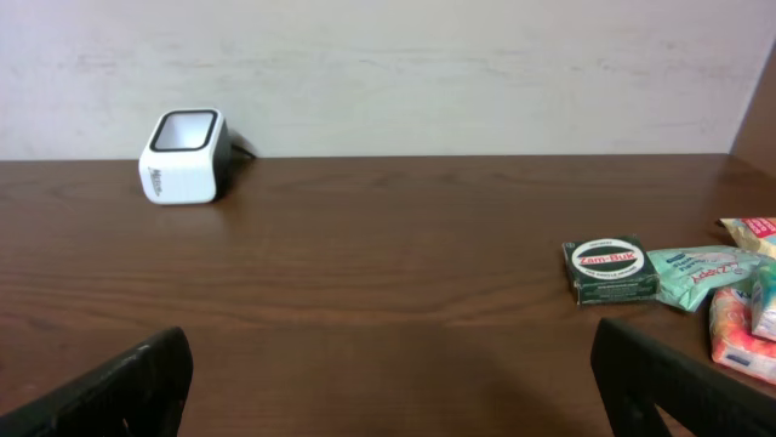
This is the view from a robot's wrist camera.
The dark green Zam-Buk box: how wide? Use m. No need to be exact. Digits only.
0.07

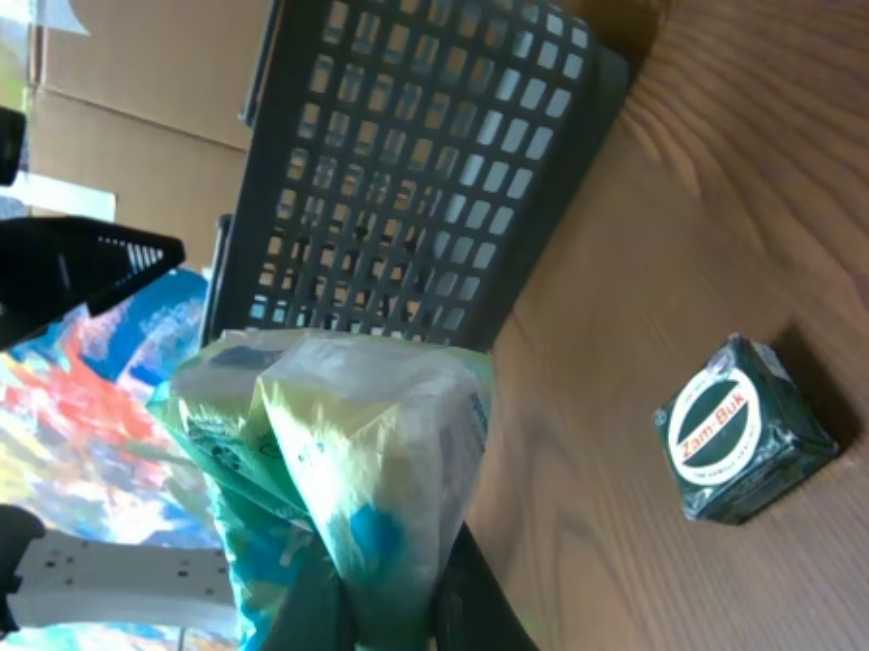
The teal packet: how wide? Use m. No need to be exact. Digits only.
0.06

